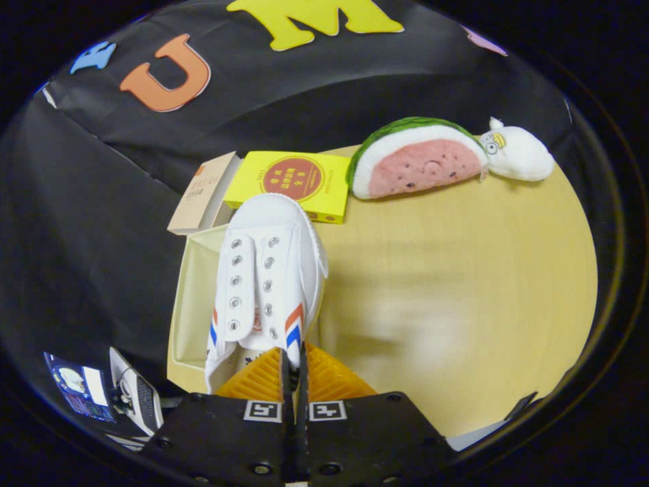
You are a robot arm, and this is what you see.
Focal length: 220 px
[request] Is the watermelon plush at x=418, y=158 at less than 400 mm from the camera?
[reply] Yes.
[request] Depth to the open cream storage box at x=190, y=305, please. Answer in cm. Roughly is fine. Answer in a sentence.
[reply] In camera coordinates, the open cream storage box at x=190, y=305 has a depth of 31 cm.
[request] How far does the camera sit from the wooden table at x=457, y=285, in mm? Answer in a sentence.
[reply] The range from the camera to the wooden table at x=457, y=285 is 307 mm.
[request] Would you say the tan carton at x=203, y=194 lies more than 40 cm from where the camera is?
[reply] Yes.
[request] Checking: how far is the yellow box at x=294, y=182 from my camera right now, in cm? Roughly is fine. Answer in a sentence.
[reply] The camera sees the yellow box at x=294, y=182 at a depth of 44 cm.
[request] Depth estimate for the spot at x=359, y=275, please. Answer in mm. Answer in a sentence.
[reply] The spot at x=359, y=275 is at a depth of 380 mm.
